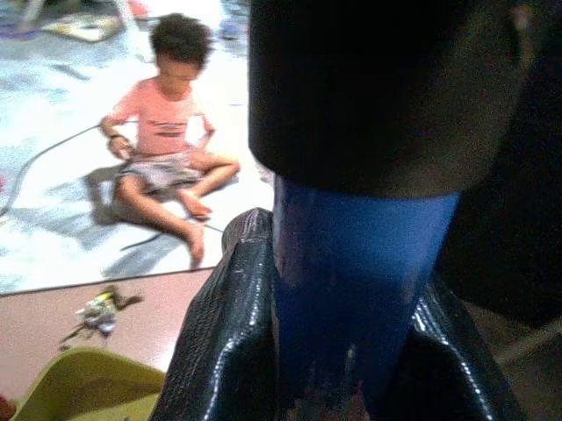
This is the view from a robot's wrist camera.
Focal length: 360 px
nearer the camera, the spot at pixel x=361, y=396 or the spot at pixel x=98, y=240: spot at pixel x=361, y=396
the spot at pixel x=35, y=252 distance from the spot at pixel x=101, y=258 (centimetres): 16.5
viewer distance to the spot at pixel x=47, y=298 (centimetres): 87.3
closer to viewer the spot at pixel x=60, y=239 vs the spot at pixel x=310, y=389: spot at pixel x=310, y=389
the spot at pixel x=101, y=258 distance from lens (centimetres): 98.7
the spot at pixel x=35, y=252 depth (centimetres): 95.8
